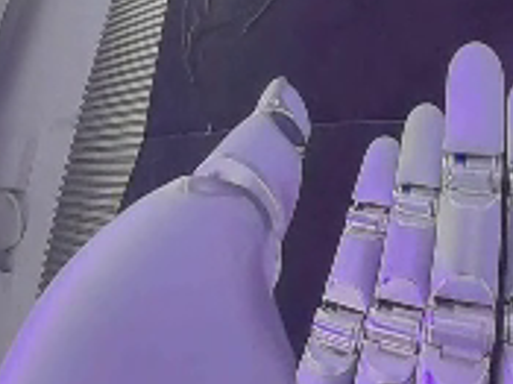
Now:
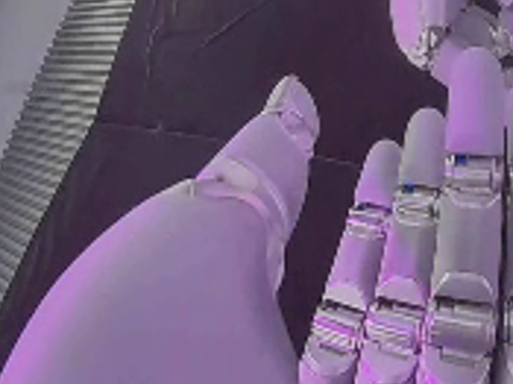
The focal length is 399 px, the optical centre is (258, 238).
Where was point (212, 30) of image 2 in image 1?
[250, 16]
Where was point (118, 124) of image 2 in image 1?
[169, 135]
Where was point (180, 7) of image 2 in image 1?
[213, 1]
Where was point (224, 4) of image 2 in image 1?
out of view
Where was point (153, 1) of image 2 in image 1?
[185, 2]
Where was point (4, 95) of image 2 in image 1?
[52, 133]
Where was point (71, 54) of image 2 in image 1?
[112, 77]
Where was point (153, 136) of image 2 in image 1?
[206, 138]
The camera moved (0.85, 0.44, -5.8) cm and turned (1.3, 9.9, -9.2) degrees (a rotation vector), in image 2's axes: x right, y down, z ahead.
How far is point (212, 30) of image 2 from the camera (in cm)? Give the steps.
Match in image 1: (250, 16)
Lens distortion: too large to triangulate
Depth ≈ 104.2 cm
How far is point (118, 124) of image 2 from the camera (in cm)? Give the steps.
Match in image 1: (169, 135)
Lens distortion: too large to triangulate
Depth ≈ 110.9 cm
